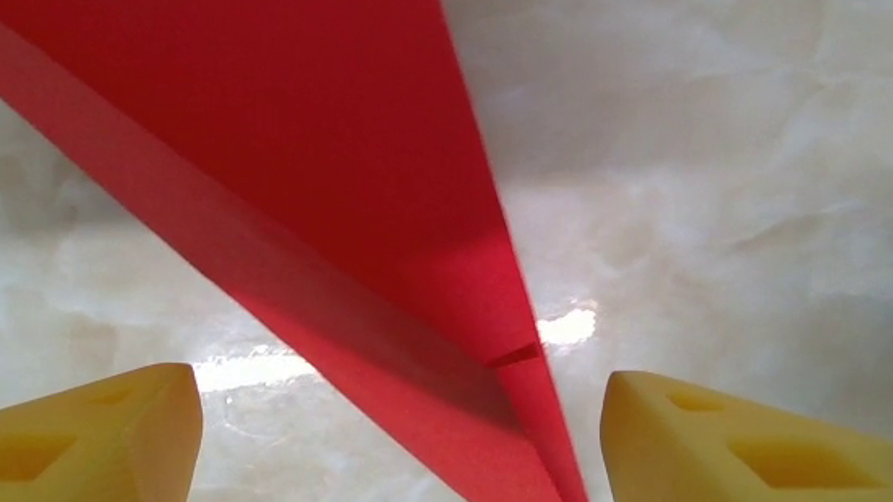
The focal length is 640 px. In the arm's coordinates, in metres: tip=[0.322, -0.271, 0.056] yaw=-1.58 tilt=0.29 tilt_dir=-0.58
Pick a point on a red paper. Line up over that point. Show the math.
Red paper: at (248, 70)
Going straight down, the gripper lands at: (372, 291)
Gap right in the image ≈ -0.023 m
Gap up in the image ≈ 0.046 m
Image right, in the arm's axes = (cos(yaw), sin(yaw)) = (cos(-1.58), sin(-1.58)) = (-0.009, -1.000)
Image up, in the arm's axes = (-sin(yaw), cos(yaw)) = (1.000, -0.009)
Move = gap right × image right + gap up × image up = -0.023 × (-0.009, -1.000) + 0.046 × (1.000, -0.009) = (0.046, 0.023) m
Goal = tip + move = (0.322, -0.271) + (0.046, 0.023) = (0.368, -0.248) m
Length of the move = √(0.046² + 0.023²) = 0.051 m
Lined up before the move (within 0.02 m)? 0.051 ≥ 0.02, so no
